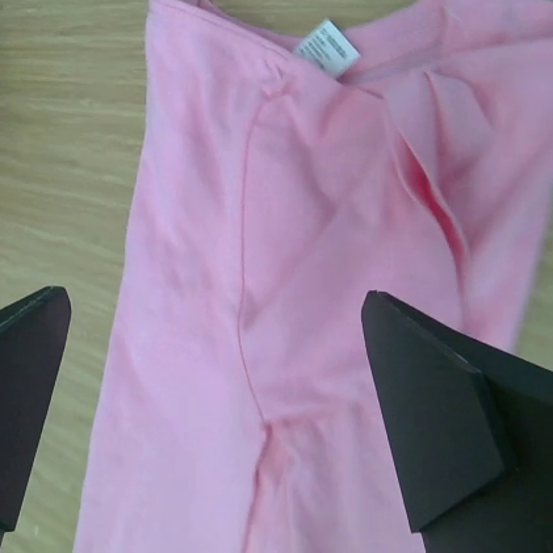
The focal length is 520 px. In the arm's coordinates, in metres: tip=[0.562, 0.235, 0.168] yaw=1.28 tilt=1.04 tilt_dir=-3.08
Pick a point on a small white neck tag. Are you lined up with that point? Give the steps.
Small white neck tag: at (327, 47)
Spot straight below the gripper: (349, 287)
Gap right in the picture ≈ -0.009 m
Gap up in the picture ≈ 0.130 m
Picture right, in the arm's axes = (cos(yaw), sin(yaw)) = (cos(1.28), sin(1.28)) = (0.287, 0.958)
Picture up, in the arm's axes = (-sin(yaw), cos(yaw)) = (-0.958, 0.287)
Move = gap right × picture right + gap up × picture up = -0.009 × (0.287, 0.958) + 0.130 × (-0.958, 0.287) = (-0.127, 0.029) m
Goal = tip + move = (0.562, 0.235) + (-0.127, 0.029) = (0.435, 0.264) m
Length of the move = √((-0.127)² + 0.029²) = 0.130 m
Lined up (within 0.02 m)? 0.130 ≥ 0.02, so no
